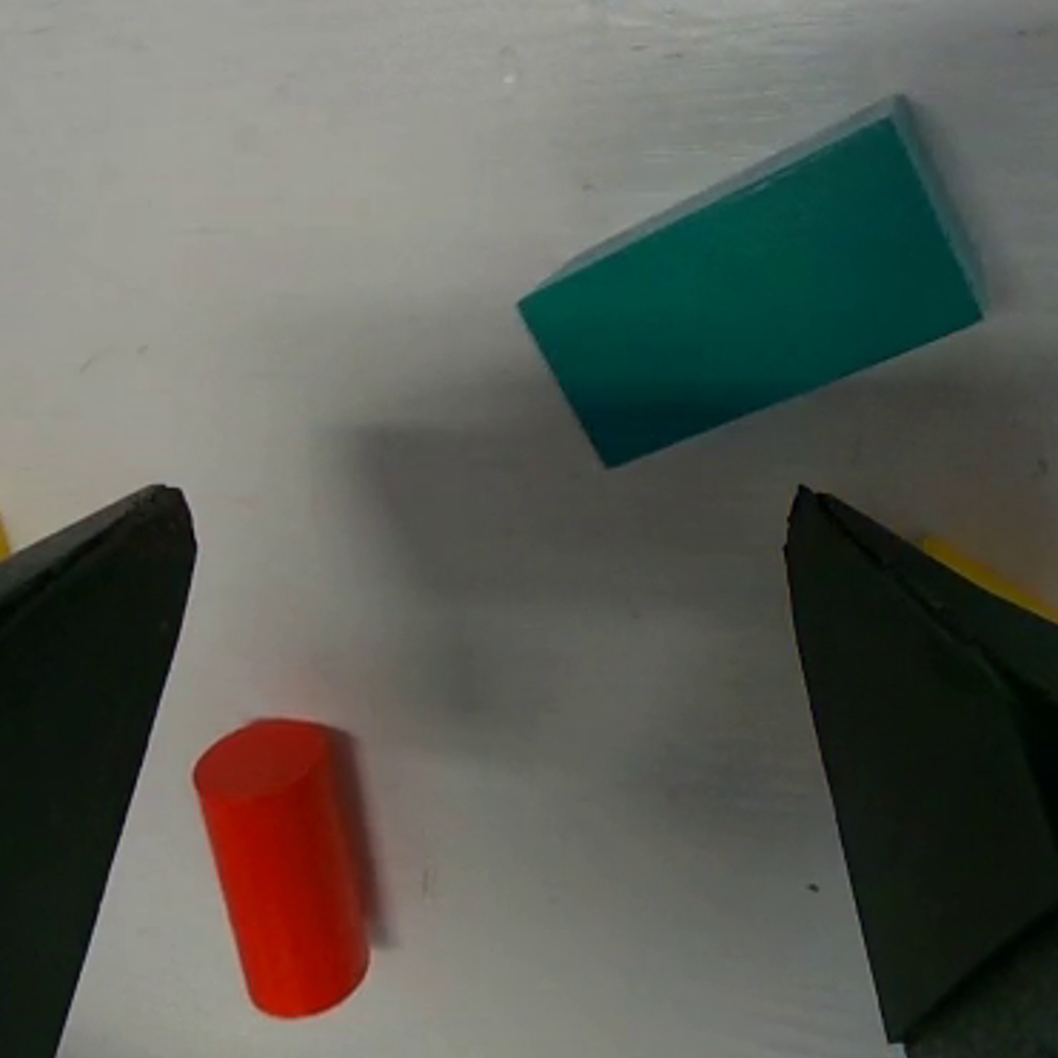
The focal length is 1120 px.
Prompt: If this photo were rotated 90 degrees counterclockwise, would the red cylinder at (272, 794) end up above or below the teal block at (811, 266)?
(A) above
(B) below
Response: (B) below

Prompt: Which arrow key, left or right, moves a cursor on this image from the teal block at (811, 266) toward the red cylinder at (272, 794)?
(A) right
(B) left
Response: (B) left

